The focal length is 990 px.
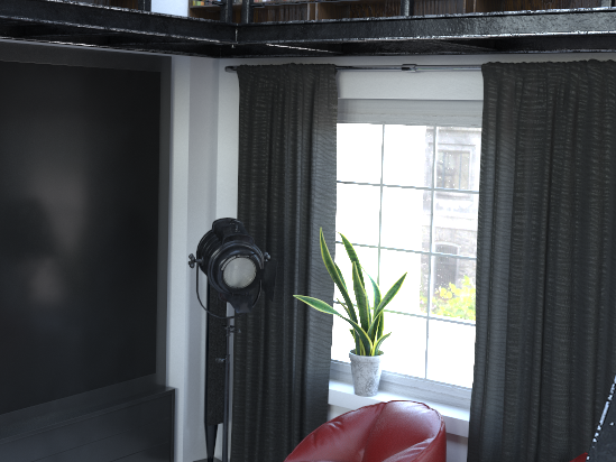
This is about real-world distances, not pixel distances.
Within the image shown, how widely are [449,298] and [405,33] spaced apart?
5.59 feet

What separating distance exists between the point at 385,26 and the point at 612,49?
3.51 ft

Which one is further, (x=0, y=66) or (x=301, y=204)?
(x=301, y=204)

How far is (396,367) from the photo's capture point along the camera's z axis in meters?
5.48

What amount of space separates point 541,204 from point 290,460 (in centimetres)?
175

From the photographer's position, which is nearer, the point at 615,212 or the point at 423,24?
the point at 423,24

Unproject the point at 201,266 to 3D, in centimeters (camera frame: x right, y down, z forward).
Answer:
(-54, 18, 505)

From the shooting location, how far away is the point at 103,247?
5.43 m

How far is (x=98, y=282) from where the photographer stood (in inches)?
214

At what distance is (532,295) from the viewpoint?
186 inches

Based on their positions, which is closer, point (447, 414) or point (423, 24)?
point (423, 24)

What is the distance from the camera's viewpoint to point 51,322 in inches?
204

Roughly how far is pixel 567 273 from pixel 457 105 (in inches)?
42.1

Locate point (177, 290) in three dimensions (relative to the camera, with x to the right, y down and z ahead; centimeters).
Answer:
(-77, 35, 587)

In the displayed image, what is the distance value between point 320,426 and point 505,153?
66.0 inches

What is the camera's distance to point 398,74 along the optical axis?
203 inches

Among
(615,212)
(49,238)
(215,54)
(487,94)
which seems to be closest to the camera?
(615,212)

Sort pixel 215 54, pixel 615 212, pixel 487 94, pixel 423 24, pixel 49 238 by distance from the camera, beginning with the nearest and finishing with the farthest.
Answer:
1. pixel 423 24
2. pixel 615 212
3. pixel 487 94
4. pixel 49 238
5. pixel 215 54

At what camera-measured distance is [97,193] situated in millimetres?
5356

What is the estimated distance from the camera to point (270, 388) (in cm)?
566

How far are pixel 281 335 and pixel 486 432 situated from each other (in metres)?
1.33

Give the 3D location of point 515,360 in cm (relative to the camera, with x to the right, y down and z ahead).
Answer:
(98, 61, 477)

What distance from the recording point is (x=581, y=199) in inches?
179
